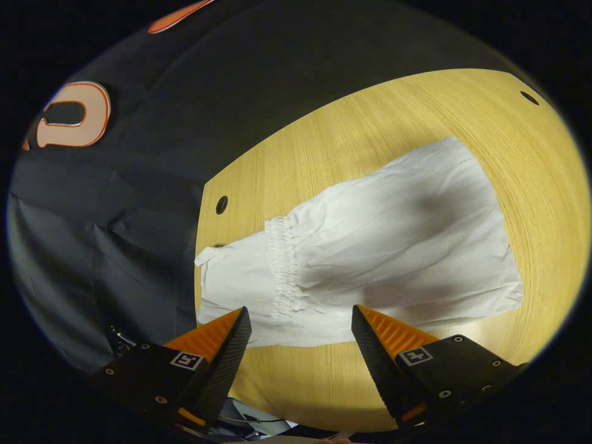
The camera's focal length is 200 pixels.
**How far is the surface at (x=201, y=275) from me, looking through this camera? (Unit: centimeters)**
43.8 cm.

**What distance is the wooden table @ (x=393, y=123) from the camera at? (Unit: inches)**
10.4 in.

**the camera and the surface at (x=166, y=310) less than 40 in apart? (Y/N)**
Y.

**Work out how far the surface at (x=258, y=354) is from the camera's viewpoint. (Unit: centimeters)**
28.0 cm.

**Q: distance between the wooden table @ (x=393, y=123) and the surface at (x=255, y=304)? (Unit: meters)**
0.422 m.

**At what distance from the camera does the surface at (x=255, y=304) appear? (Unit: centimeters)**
30.8 cm.

